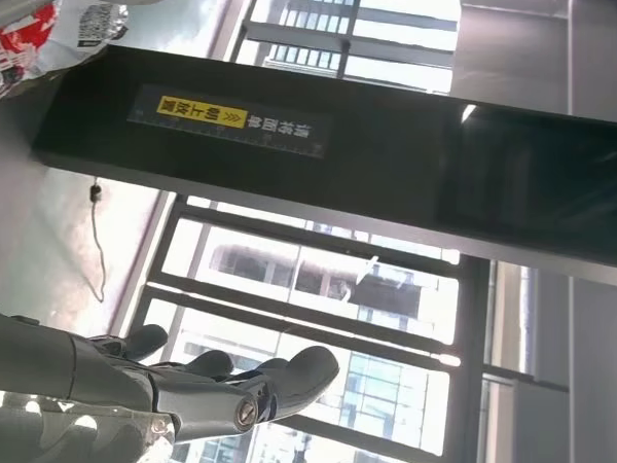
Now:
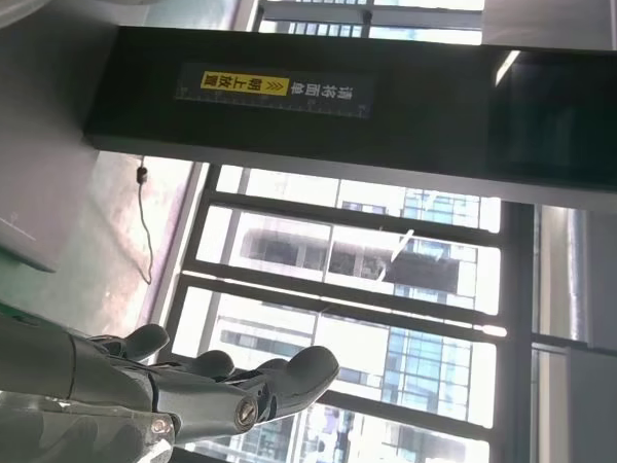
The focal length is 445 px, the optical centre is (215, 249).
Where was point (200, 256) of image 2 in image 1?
[166, 269]
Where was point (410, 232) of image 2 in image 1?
[375, 258]
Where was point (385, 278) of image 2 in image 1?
[349, 300]
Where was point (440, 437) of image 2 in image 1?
[393, 462]
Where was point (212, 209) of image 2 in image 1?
[182, 222]
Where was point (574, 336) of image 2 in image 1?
[522, 369]
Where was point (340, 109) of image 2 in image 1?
[296, 147]
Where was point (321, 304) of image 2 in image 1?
[284, 324]
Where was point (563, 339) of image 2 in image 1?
[511, 371]
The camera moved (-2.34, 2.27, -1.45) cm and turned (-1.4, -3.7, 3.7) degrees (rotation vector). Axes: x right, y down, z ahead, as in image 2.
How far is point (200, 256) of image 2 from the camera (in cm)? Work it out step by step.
Same point in image 1: (166, 269)
Lens distortion: small
With the camera's turn undone = (166, 269) rotated by (1.4, 3.7, -3.7) degrees = (196, 260)
Disparity in x = 196 - 200 = -4 px, too small to triangulate
Estimated depth ≈ 320.9 cm
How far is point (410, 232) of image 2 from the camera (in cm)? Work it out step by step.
Same point in image 1: (375, 258)
Lens distortion: small
With the camera's turn undone = (375, 258) rotated by (1.4, 3.7, -3.7) degrees = (408, 236)
Disparity in y = 236 - 232 = 4 px, too small to triangulate
Estimated depth ≈ 299.8 cm
